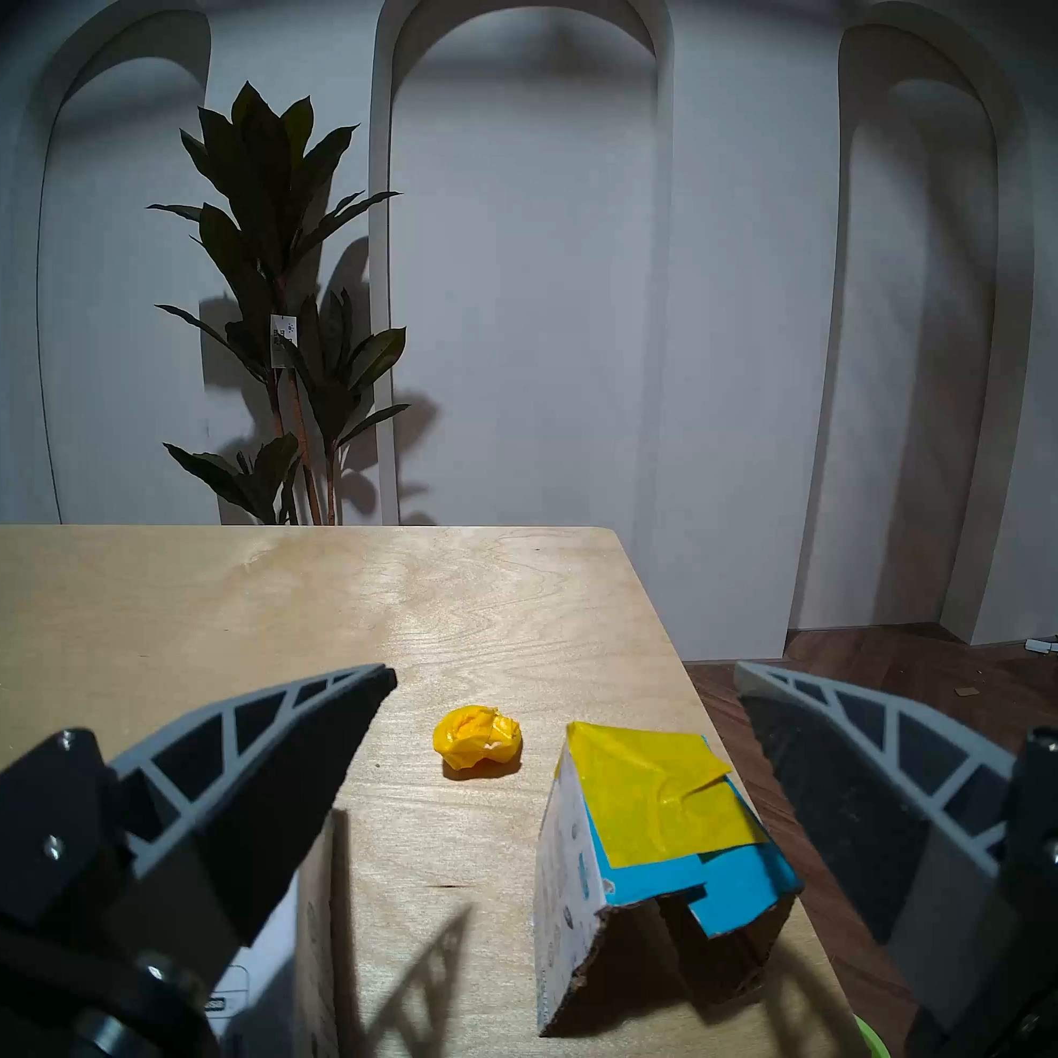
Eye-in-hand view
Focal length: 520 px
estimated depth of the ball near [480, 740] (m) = 0.202
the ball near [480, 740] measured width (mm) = 25
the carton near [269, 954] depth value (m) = 0.092
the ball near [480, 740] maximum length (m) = 0.035
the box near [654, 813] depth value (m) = 0.118
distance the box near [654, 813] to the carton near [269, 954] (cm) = 9.2
